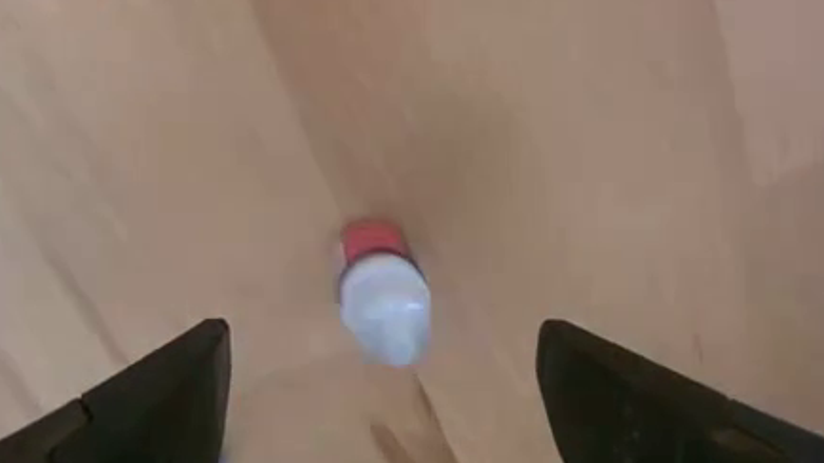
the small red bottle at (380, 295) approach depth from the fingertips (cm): 1
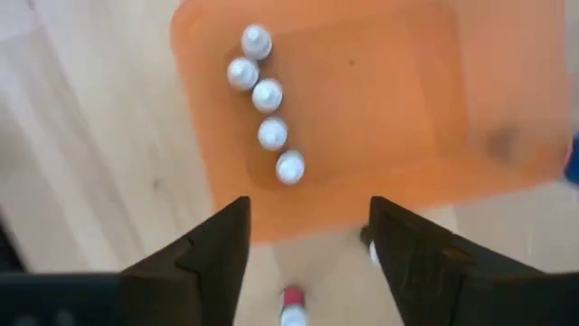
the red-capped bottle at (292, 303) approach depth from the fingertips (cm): 7
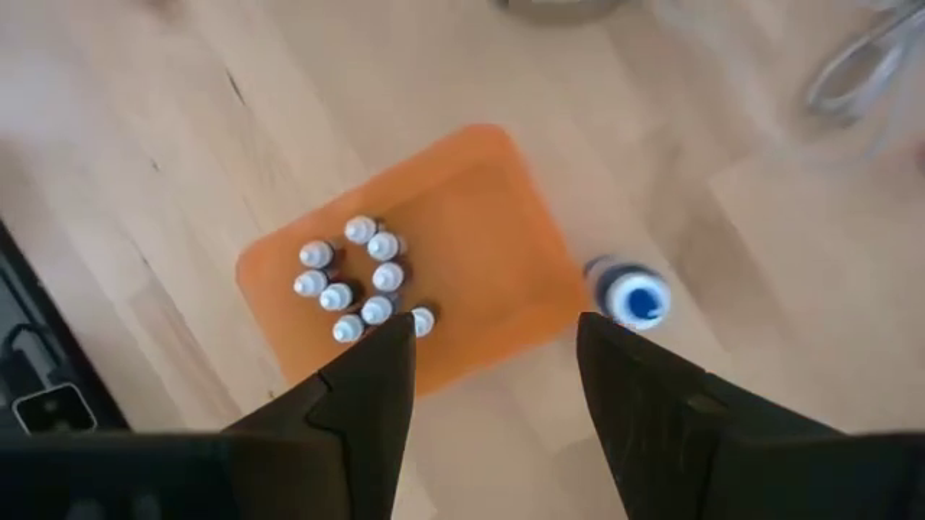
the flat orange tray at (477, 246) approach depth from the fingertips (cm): 22
